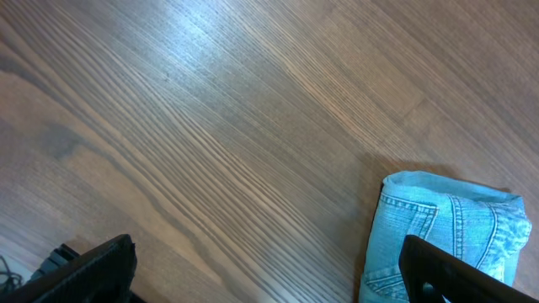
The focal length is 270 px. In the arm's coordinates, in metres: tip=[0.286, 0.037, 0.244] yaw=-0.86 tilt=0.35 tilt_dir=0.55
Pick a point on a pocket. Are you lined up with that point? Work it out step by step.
Pocket: at (405, 217)
Spot straight below the gripper: (257, 156)
Gap right in the image ≈ 0.177 m
Gap up in the image ≈ -0.068 m
Image right, in the arm's axes = (cos(yaw), sin(yaw)) = (cos(-0.86), sin(-0.86)) = (0.652, -0.758)
Image up, in the arm's axes = (-sin(yaw), cos(yaw)) = (0.758, 0.652)
Move = gap right × image right + gap up × image up = 0.177 × (0.652, -0.758) + (-0.068) × (0.758, 0.652) = (0.064, -0.179) m
Goal = tip + move = (0.286, 0.037) + (0.064, -0.179) = (0.350, -0.142) m
Length of the move = √(0.064² + (-0.179)²) = 0.190 m
Lined up (within 0.02 m)? 0.190 ≥ 0.02, so no
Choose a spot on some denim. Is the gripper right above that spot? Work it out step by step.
Denim: at (465, 215)
Spot straight below the gripper: (257, 156)
Gap right in the image ≈ 0.244 m
Gap up in the image ≈ -0.063 m
Image right, in the arm's axes = (cos(yaw), sin(yaw)) = (cos(-0.86), sin(-0.86)) = (0.652, -0.758)
Image up, in the arm's axes = (-sin(yaw), cos(yaw)) = (0.758, 0.652)
Move = gap right × image right + gap up × image up = 0.244 × (0.652, -0.758) + (-0.063) × (0.758, 0.652) = (0.111, -0.226) m
Goal = tip + move = (0.286, 0.037) + (0.111, -0.226) = (0.397, -0.189) m
Length of the move = √(0.111² + (-0.226)²) = 0.252 m
Lined up (within 0.02 m)? 0.252 ≥ 0.02, so no
